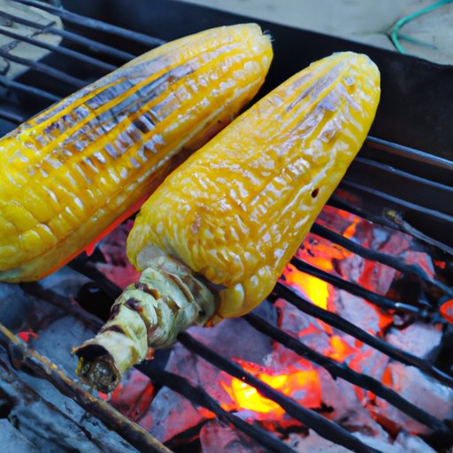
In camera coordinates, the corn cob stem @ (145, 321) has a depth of 350 millimeters.
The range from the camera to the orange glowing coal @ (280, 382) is 472 millimeters.
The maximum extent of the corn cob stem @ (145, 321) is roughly 76 millimeters.
